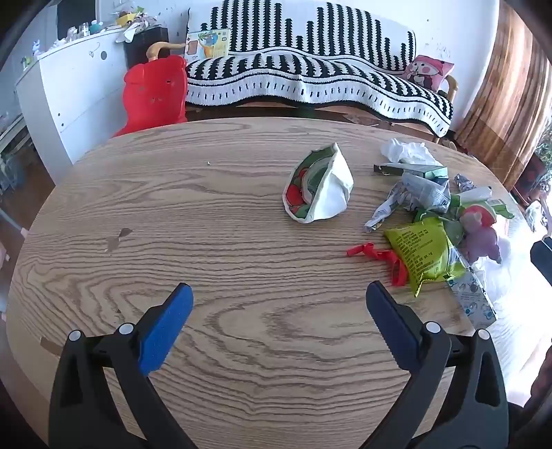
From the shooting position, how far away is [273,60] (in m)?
0.751

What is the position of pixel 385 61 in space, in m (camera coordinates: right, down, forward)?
(0.748, -1.112, 0.986)

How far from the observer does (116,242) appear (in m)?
0.197

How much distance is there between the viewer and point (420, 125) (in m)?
0.860

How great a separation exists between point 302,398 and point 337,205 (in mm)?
182

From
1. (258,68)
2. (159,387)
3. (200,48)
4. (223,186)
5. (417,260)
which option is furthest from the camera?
(200,48)

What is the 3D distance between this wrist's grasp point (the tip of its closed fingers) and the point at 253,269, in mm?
63

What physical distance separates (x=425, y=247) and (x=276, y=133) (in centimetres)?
29.1

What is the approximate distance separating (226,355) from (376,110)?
3.456 feet

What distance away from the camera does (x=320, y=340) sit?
152 millimetres

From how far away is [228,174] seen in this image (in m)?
0.272

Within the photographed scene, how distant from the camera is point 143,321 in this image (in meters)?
0.068

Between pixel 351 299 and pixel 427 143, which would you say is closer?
pixel 351 299

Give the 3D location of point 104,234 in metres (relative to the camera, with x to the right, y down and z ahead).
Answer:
(-0.218, 0.013, 0.203)

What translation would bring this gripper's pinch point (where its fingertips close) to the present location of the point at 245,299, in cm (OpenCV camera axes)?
(-2.6, 3.0, 4.2)

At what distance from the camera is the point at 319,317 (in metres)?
0.164

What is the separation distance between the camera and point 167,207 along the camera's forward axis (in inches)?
9.18

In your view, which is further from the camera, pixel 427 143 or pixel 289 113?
pixel 289 113

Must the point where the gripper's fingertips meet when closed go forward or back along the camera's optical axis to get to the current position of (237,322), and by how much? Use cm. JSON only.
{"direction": "forward", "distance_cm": 2.9}

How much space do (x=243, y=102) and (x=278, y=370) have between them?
965mm

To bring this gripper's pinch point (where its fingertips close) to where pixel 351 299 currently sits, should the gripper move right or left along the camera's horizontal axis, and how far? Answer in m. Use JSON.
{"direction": "right", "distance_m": 0.067}

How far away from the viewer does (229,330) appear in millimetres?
154

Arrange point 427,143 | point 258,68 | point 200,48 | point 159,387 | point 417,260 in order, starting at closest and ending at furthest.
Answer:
point 159,387
point 417,260
point 427,143
point 258,68
point 200,48

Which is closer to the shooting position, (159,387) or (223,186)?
(159,387)

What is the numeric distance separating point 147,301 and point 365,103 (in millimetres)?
1040

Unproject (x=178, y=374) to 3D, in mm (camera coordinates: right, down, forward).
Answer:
(-79, 122, 126)

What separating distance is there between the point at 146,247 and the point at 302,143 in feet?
0.901
